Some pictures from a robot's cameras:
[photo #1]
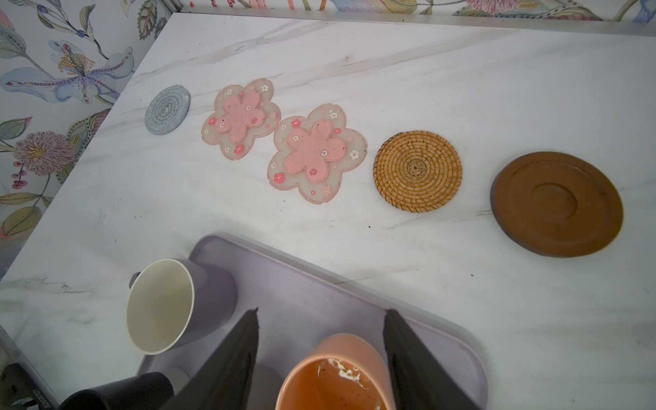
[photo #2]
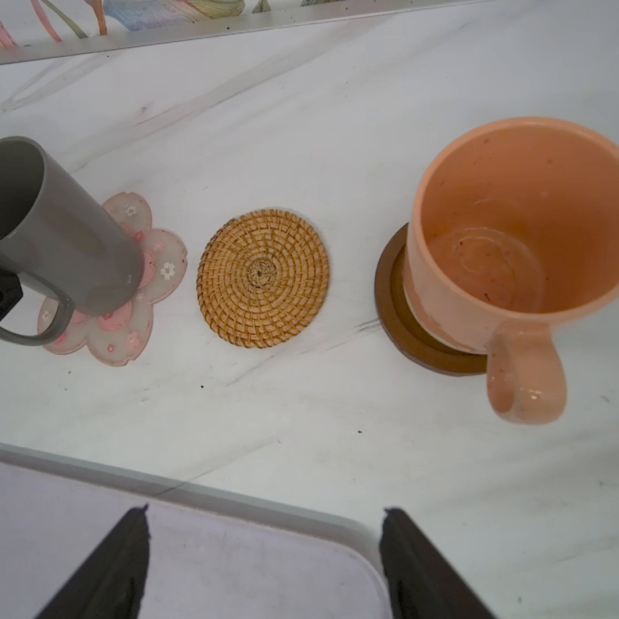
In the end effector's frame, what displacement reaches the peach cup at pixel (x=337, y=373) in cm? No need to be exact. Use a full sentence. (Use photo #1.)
Relative to the gripper's fingertips, the peach cup at pixel (x=337, y=373) is positioned 2 centimetres to the right, 18 centimetres down and 8 centimetres forward.
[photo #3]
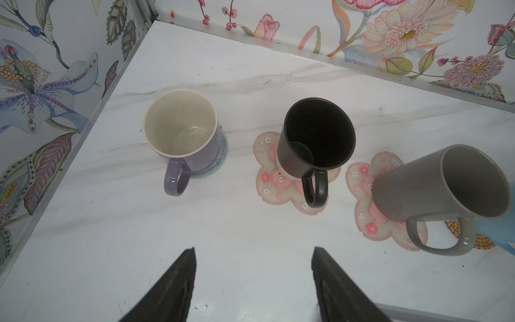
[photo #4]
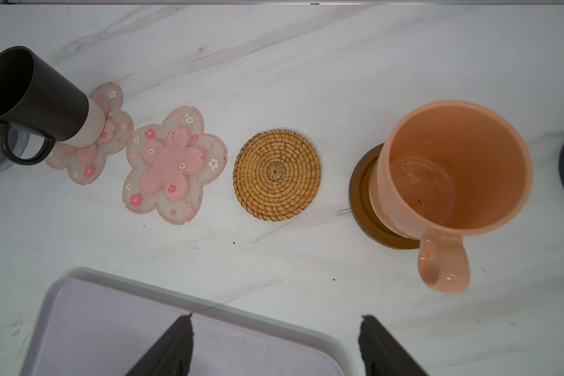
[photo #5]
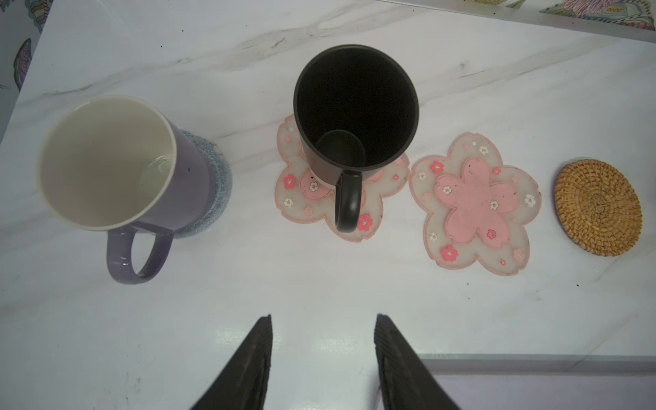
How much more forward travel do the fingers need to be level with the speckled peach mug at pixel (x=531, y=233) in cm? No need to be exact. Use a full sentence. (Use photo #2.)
Depth-wise, along the approach, the speckled peach mug at pixel (x=531, y=233) lies in front of the fingers by 16 centimetres.
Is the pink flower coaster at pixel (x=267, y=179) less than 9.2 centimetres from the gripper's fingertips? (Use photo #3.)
nope
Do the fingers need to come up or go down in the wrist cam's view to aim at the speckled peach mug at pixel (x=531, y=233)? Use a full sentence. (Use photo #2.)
Per the wrist feed, pointing the jaws at the speckled peach mug at pixel (x=531, y=233) needs a move up.
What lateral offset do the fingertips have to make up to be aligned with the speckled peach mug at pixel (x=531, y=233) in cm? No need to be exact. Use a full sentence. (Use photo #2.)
With respect to the gripper tips, the lateral displacement of the speckled peach mug at pixel (x=531, y=233) is 16 centimetres to the right.
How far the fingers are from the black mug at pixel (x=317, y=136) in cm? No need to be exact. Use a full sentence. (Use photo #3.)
The straight-line distance between the gripper tips and the black mug at pixel (x=317, y=136) is 22 centimetres.
